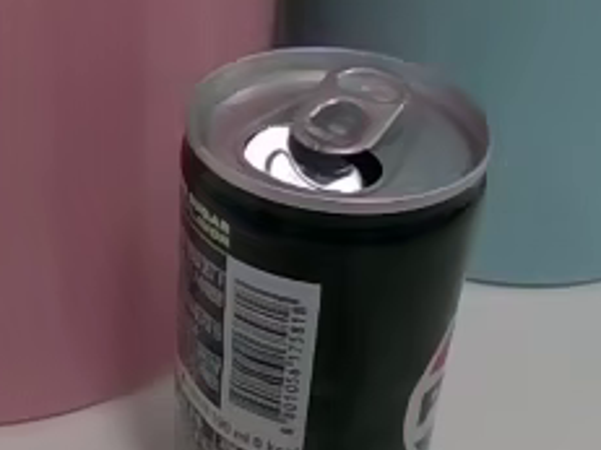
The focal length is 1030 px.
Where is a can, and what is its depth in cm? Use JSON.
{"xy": [331, 323], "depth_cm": 16.4}
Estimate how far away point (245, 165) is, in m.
0.163
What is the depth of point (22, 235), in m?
0.220
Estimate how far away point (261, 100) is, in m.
0.178
